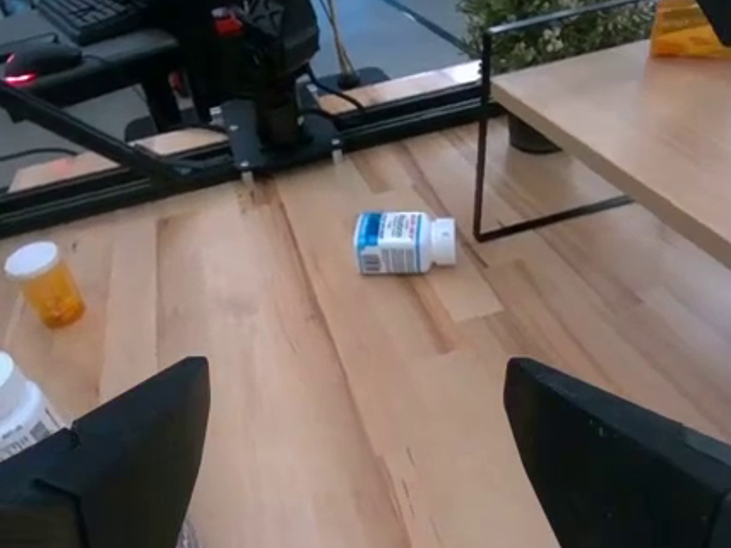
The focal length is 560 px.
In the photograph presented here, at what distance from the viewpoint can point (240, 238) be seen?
1.796 feet

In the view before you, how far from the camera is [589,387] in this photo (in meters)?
0.094

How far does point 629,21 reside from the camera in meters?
0.484

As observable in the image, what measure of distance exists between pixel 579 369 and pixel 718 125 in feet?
0.553

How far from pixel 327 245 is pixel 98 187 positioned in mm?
305

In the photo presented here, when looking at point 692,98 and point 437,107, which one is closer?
point 692,98

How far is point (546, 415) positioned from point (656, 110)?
0.325 meters

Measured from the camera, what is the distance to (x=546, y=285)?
461mm

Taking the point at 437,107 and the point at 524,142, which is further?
the point at 437,107

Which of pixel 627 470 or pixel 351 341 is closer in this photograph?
pixel 627 470

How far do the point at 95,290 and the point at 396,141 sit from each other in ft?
1.246

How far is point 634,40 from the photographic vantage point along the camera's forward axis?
0.490m

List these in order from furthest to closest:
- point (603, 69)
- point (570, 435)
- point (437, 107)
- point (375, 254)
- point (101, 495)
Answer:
point (437, 107) > point (375, 254) > point (603, 69) > point (570, 435) > point (101, 495)

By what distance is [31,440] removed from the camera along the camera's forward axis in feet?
1.030

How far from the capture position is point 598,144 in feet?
1.086

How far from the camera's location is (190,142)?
0.720 meters

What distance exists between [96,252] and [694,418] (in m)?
0.528

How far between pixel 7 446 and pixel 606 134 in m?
0.396

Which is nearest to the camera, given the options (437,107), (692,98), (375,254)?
(692,98)

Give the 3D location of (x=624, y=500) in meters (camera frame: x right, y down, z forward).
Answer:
(0.034, 0.030, 0.076)

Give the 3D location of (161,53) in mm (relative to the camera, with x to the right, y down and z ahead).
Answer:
(-348, -375, 924)

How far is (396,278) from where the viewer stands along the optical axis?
0.481m

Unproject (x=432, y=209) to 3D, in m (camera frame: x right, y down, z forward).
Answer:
(0.064, -0.063, 0.558)
